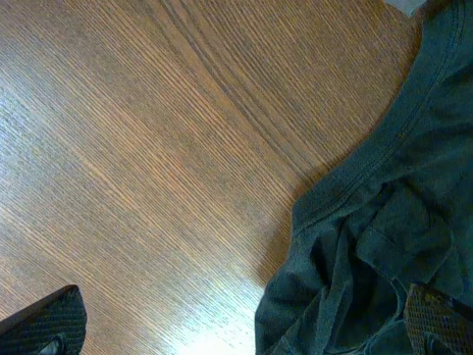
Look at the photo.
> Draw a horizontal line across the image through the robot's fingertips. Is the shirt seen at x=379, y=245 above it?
yes
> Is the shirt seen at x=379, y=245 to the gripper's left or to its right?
right
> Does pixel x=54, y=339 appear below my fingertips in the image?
yes
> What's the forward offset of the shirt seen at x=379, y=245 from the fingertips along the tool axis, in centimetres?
13cm
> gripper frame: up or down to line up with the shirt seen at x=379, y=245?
down
